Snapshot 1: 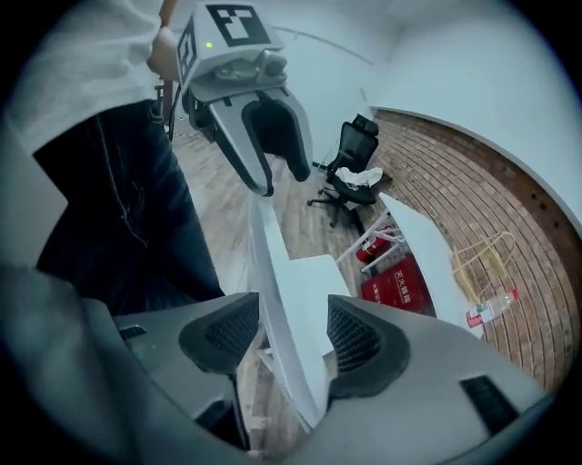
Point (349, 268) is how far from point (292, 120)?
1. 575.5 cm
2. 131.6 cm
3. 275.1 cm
2. 131.6 cm
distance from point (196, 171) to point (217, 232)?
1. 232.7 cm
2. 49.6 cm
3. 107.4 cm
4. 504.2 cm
3. 107.4 cm
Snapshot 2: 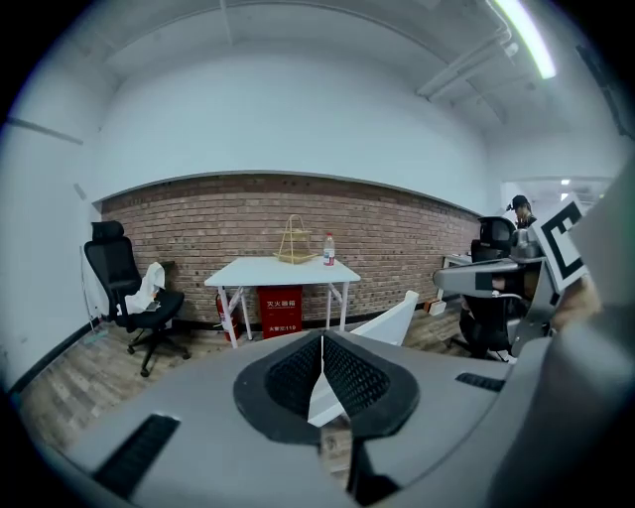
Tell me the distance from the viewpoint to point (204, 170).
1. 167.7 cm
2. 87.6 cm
2. 87.6 cm
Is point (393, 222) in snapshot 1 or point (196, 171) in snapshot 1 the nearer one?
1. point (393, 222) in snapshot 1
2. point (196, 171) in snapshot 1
1. point (393, 222) in snapshot 1
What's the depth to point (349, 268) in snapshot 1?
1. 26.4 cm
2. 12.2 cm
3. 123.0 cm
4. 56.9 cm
3. 123.0 cm
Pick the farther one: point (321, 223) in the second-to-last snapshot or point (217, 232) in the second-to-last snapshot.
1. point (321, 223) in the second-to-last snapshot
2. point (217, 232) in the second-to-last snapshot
1. point (321, 223) in the second-to-last snapshot
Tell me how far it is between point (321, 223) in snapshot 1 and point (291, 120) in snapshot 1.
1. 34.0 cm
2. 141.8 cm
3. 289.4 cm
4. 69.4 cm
2. 141.8 cm
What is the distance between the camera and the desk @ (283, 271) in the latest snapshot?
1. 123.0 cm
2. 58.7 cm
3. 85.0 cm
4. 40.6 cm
3. 85.0 cm
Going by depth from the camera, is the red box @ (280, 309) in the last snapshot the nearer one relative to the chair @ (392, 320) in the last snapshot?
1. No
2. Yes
1. No
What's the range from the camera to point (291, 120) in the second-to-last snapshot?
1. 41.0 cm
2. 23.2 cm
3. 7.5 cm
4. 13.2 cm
4. 13.2 cm
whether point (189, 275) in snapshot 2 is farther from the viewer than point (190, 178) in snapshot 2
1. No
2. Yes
2. Yes
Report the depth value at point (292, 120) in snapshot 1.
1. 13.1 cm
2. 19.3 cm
1. 13.1 cm
